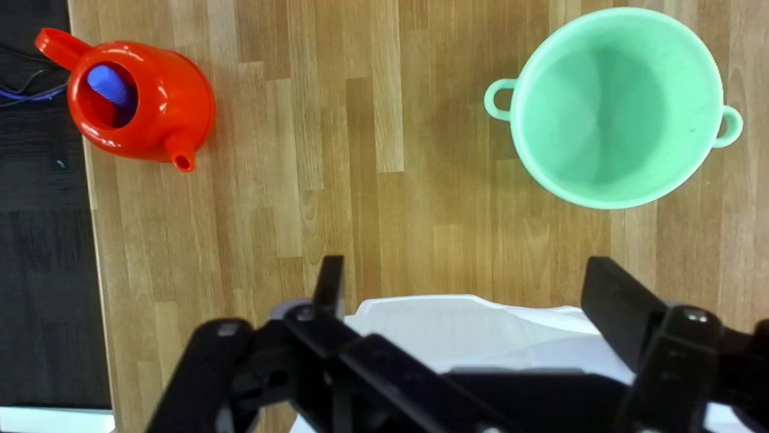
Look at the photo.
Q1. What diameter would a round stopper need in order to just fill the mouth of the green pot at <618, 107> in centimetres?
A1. 14.8cm

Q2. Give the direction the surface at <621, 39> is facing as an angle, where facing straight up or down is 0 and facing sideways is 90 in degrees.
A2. 76°

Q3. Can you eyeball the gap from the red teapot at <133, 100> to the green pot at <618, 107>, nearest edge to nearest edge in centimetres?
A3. 24.5cm

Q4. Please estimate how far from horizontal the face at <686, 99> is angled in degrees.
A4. 71°

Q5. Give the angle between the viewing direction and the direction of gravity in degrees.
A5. 10°

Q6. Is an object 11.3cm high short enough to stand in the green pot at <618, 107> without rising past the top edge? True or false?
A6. false

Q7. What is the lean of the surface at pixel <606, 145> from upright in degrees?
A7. 88°

